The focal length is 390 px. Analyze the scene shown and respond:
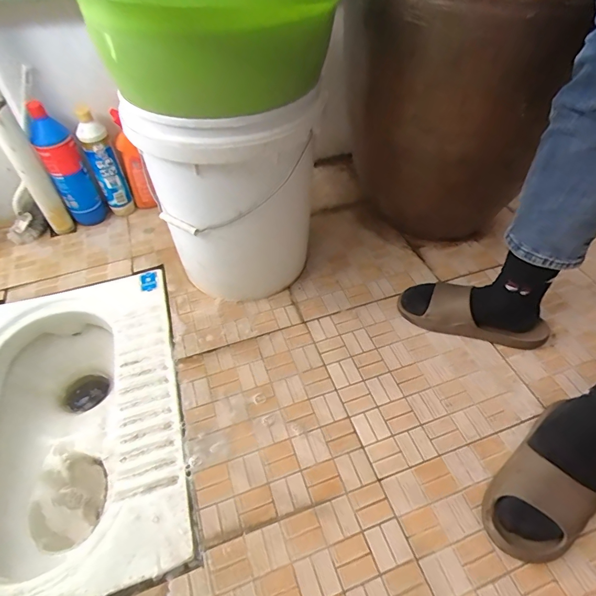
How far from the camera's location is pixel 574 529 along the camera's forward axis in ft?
1.54

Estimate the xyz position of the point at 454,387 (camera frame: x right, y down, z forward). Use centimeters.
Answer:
(25.5, 14.6, 62.9)

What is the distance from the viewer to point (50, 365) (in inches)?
30.50

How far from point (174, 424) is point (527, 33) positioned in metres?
0.69

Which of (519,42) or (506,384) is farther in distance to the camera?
(506,384)

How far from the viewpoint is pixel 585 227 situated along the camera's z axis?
51.0 centimetres

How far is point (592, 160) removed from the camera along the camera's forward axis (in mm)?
446

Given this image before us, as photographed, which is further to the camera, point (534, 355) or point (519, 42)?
point (534, 355)

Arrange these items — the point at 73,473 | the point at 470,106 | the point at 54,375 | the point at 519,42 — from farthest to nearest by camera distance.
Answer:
the point at 54,375 → the point at 73,473 → the point at 470,106 → the point at 519,42

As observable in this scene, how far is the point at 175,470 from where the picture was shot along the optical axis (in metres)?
0.55

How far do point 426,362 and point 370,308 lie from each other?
14.5 centimetres

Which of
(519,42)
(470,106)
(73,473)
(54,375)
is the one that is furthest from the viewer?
(54,375)

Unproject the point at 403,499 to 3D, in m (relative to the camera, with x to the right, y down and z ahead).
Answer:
(0.143, 0.272, 0.524)

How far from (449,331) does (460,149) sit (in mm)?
302

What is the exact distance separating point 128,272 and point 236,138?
46.9 cm

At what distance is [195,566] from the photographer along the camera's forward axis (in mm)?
470

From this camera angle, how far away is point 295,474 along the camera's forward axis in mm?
543

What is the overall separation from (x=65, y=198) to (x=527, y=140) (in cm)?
91.0

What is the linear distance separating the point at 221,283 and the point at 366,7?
18.57 inches

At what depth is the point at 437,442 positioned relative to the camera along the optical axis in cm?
57.3

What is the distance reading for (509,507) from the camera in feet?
1.60

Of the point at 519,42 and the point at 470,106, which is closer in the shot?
the point at 519,42

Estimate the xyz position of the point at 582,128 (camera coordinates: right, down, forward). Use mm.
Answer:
(316, -188, 431)
